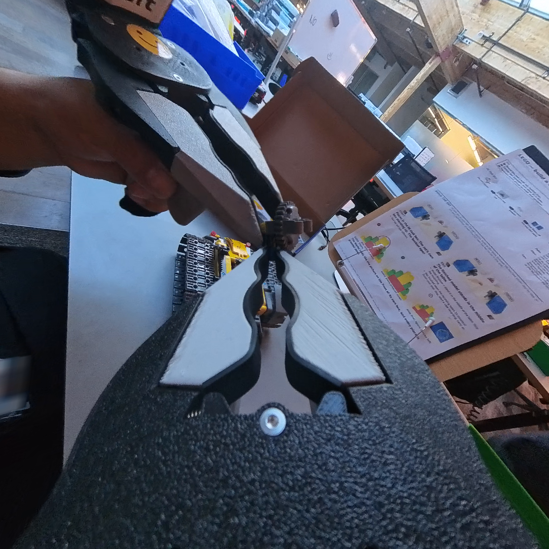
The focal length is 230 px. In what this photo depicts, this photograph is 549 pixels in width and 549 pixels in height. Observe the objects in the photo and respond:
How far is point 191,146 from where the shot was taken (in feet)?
0.412

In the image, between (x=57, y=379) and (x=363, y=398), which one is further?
(x=57, y=379)

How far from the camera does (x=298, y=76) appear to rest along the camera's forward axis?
1.876 feet

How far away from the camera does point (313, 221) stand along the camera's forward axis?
2.018ft

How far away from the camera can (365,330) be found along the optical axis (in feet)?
0.262

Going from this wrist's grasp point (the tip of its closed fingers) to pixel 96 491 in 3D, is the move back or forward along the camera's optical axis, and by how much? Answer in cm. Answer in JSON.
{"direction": "back", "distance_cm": 11.1}

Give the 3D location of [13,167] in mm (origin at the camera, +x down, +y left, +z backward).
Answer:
(-85, 207, -183)

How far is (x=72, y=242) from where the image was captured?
0.270 metres

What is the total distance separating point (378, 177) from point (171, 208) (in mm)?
2159

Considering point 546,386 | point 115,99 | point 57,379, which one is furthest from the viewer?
point 546,386

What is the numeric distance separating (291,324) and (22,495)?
320 millimetres

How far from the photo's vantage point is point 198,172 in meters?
0.123

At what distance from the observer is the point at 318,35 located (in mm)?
2334

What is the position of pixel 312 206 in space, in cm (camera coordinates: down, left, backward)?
(-18.0, -10.1, -61.2)

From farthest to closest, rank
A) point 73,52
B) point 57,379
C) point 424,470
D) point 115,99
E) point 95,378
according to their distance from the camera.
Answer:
point 73,52 → point 57,379 → point 95,378 → point 115,99 → point 424,470

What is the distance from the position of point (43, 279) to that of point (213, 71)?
1.955 ft

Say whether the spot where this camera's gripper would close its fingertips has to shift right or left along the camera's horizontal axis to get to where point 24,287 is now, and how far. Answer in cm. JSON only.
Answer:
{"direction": "left", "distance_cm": 33.1}

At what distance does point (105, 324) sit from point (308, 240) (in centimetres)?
45.5

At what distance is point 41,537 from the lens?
40mm

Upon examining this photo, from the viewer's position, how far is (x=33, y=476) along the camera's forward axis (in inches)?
8.48

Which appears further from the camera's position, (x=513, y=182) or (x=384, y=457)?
(x=513, y=182)

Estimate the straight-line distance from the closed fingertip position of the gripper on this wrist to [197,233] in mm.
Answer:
287

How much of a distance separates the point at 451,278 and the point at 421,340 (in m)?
0.126

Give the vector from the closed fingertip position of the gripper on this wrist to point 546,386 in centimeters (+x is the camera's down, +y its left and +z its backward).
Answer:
(62.1, -147.3, -109.4)

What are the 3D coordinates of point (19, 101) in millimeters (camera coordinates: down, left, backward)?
(-113, 165, -149)

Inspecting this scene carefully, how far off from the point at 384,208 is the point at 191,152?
0.474 meters
